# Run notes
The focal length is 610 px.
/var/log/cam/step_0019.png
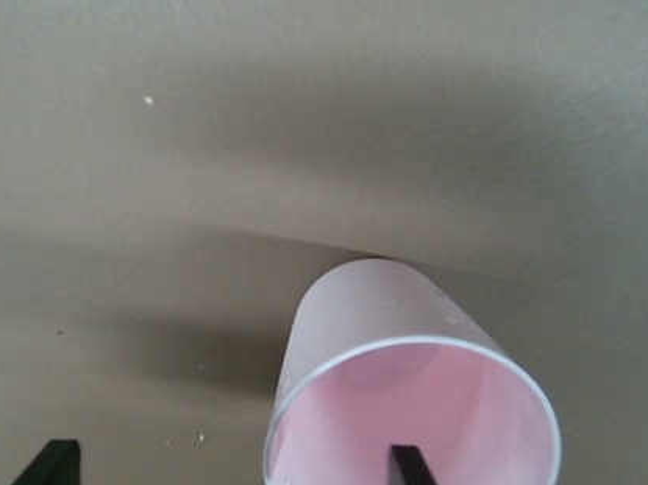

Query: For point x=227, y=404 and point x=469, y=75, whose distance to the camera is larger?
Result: Point x=227, y=404
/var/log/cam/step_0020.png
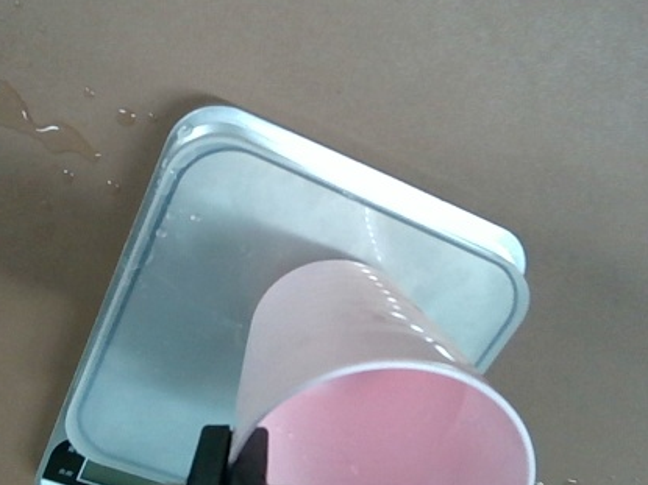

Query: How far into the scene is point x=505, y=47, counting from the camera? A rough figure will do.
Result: Approximately 9 inches
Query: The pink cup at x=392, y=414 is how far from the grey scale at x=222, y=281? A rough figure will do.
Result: Approximately 3 inches
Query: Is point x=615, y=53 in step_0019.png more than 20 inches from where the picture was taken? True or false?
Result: False
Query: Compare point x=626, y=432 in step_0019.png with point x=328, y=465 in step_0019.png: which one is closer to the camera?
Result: Point x=328, y=465 in step_0019.png
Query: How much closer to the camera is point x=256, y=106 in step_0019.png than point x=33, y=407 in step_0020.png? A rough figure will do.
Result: 2 inches
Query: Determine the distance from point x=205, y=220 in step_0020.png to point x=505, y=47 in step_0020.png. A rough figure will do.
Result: Approximately 5 inches
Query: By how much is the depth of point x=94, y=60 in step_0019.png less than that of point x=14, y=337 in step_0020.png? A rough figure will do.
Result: 2 inches
